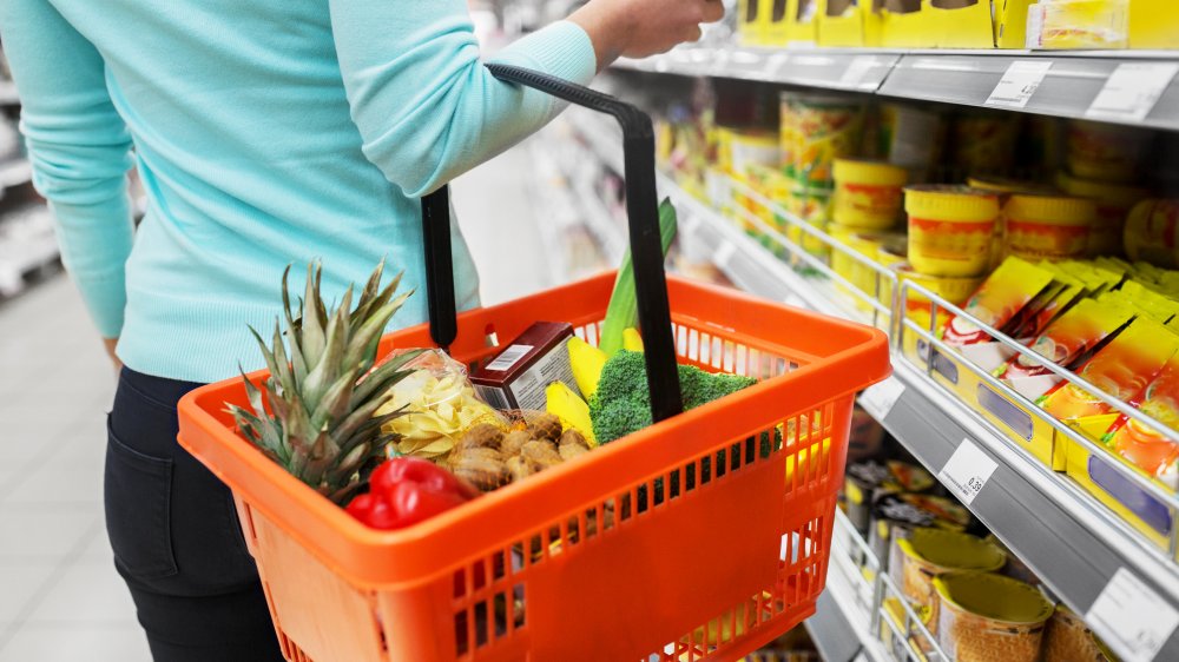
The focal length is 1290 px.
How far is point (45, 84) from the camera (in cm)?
115.8
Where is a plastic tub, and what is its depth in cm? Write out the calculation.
Location: (989, 617)
Opposite edges: (939, 606), (1044, 630)
Span in pixels = sqrt((1044 - 939)^2 + (630 - 606)^2) = 108 px
Real span: about 10.0 cm
Distance from the camera = focal length * real span / span in pixels = 1290 * 10.0 / 108 = 119.4 cm
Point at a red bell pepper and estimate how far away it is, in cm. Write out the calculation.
Location: (408, 494)
Opposite edges: (346, 509), (473, 487)
Span in pixels = sqrt((473 - 346)^2 + (509 - 487)^2) = 129 px
Real span: about 8.3 cm
Distance from the camera = focal length * real span / span in pixels = 1290 * 8.3 / 129 = 83.0 cm
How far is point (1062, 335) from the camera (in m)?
1.107
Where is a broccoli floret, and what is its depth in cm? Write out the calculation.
Location: (636, 397)
Opposite edges: (590, 405), (756, 379)
Span in pixels = sqrt((756 - 590)^2 + (405 - 379)^2) = 168 px
Real span: about 12.9 cm
Distance from the camera = focal length * real span / span in pixels = 1290 * 12.9 / 168 = 99.1 cm
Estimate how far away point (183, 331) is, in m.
1.112
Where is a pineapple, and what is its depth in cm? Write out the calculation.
Location: (325, 386)
Opposite edges: (309, 483), (382, 262)
Span in pixels = sqrt((382 - 309)^2 + (483 - 262)^2) = 233 px
Real span: about 16.4 cm
Distance from the camera = focal length * real span / span in pixels = 1290 * 16.4 / 233 = 90.8 cm
